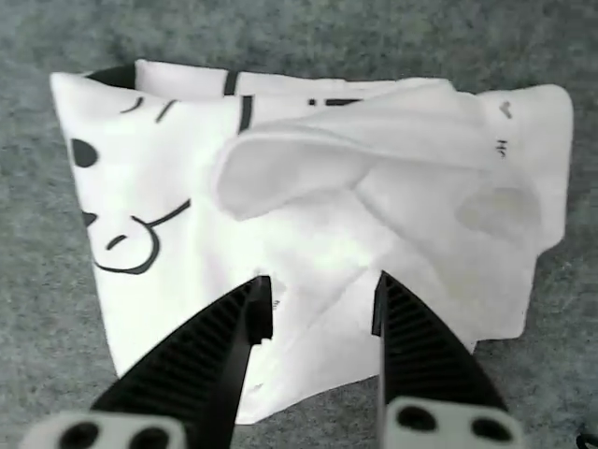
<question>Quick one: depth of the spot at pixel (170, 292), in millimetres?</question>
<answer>The camera is separated from the spot at pixel (170, 292) by 164 millimetres.</answer>
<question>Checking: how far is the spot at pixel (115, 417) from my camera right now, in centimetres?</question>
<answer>The depth of the spot at pixel (115, 417) is 7.5 centimetres.</answer>
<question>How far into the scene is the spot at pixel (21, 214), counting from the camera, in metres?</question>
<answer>Seen from the camera, the spot at pixel (21, 214) lies at a depth of 0.178 metres.</answer>
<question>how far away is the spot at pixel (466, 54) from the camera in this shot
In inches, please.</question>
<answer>The spot at pixel (466, 54) sits 5.9 inches from the camera.</answer>
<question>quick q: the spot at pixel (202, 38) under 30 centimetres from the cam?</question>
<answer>yes</answer>
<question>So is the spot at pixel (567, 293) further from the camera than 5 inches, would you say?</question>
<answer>yes</answer>
